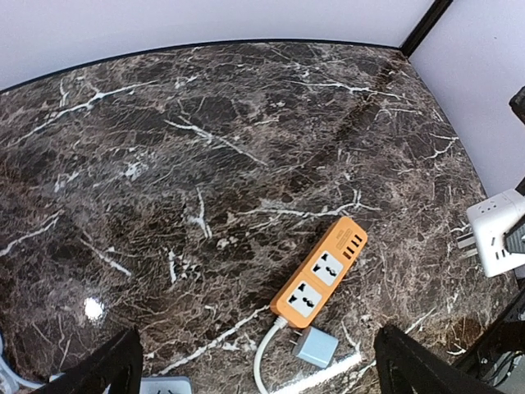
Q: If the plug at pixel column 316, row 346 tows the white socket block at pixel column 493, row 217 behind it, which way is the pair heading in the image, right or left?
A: Left
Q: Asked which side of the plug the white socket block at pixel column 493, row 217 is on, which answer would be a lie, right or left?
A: Left
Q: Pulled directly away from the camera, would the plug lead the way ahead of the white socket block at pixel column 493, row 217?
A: Yes
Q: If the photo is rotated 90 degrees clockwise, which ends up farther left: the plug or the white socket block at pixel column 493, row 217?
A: The plug
